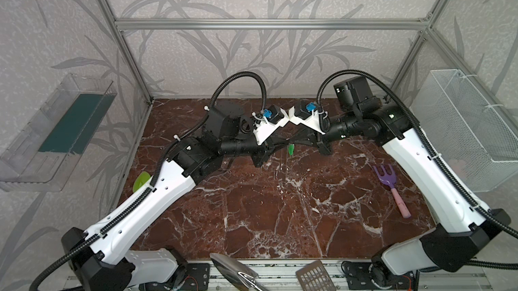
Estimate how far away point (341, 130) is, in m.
0.566
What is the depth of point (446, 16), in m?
0.911
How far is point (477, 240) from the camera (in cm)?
38.7
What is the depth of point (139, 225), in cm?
42.5
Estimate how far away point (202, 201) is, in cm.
91.1
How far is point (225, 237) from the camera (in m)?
0.829
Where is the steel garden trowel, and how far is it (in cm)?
(243, 278), 73.8 cm
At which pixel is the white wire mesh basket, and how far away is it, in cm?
(482, 153), 62.3 cm
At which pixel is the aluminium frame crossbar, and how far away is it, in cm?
(122, 24), 95.0 cm
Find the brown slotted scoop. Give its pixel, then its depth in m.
(317, 283), 0.727 m
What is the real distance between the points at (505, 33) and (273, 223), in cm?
88.2
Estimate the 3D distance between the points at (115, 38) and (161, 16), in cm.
20.1
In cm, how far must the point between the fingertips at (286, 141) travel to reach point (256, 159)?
10.5
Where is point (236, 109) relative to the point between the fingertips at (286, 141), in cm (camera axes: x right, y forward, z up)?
-11.8, -13.4, 7.6
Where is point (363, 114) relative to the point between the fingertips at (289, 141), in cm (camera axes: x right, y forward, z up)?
13.5, -13.5, 6.8
